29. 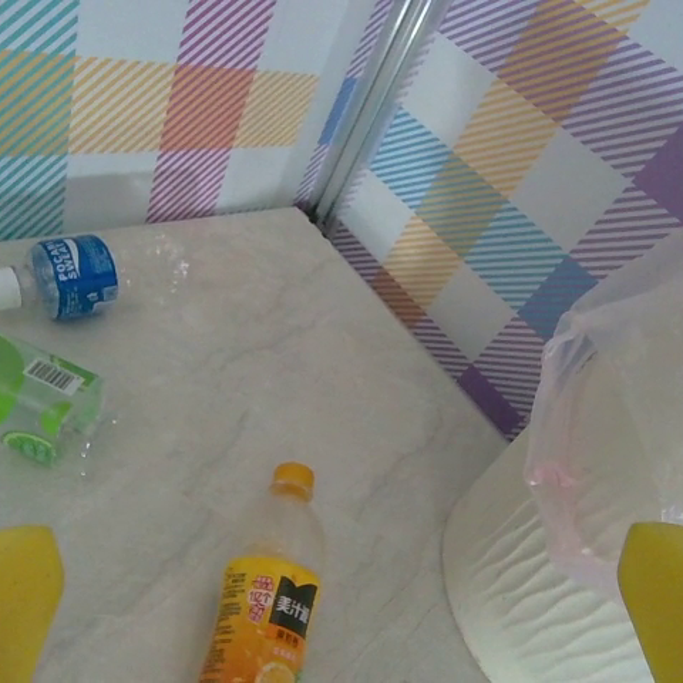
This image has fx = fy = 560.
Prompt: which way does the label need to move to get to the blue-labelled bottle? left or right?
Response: left

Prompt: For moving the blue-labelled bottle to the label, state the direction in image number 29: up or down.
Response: down

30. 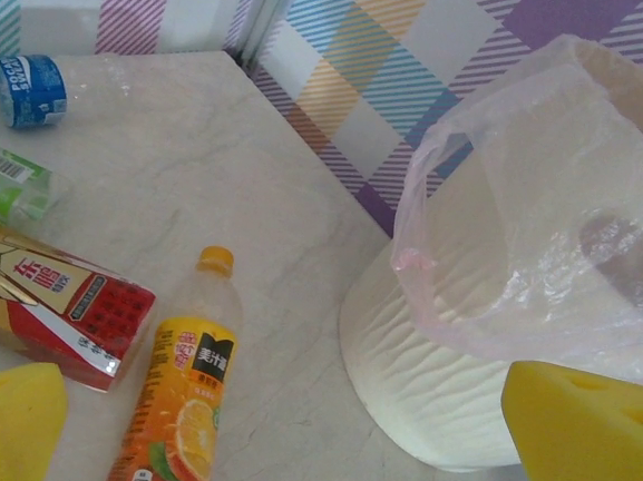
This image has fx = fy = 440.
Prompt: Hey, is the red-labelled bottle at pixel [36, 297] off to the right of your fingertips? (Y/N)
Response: N

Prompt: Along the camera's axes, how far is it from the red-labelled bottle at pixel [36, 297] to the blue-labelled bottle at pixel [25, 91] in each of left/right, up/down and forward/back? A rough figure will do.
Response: left 0.07 m, then up 0.16 m, then forward 0.11 m

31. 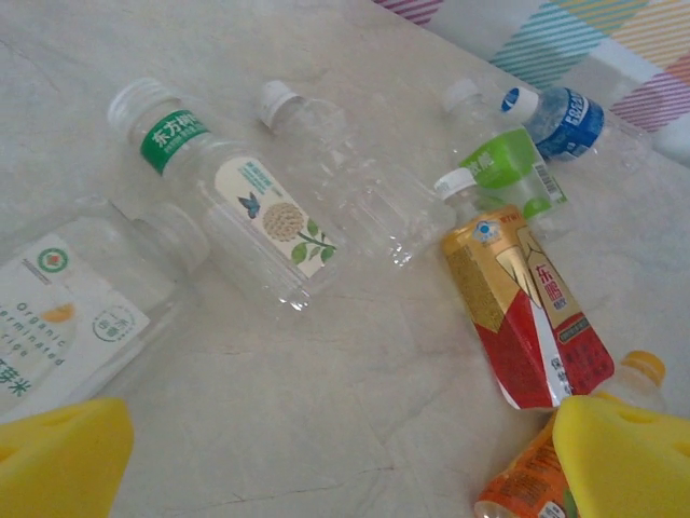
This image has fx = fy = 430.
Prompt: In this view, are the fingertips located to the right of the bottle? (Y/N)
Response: Y

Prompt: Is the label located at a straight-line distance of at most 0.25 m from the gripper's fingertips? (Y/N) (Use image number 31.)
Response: Y

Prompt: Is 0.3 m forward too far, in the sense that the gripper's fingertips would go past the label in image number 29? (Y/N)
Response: Y

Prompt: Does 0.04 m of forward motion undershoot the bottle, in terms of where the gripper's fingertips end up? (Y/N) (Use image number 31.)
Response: Y

